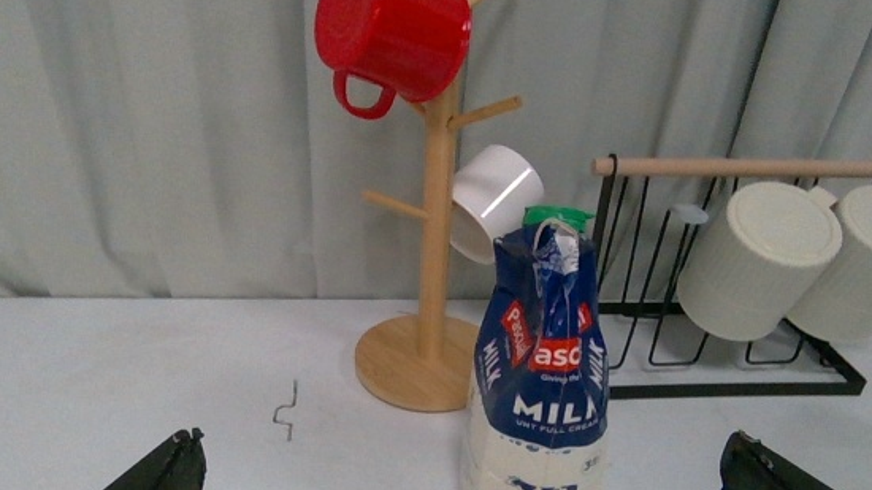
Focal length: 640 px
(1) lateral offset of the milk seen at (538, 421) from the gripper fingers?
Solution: Right: 5.9 centimeters.
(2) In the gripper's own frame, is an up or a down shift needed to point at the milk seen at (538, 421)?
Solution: Down.
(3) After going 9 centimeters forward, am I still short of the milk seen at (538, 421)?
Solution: Yep.
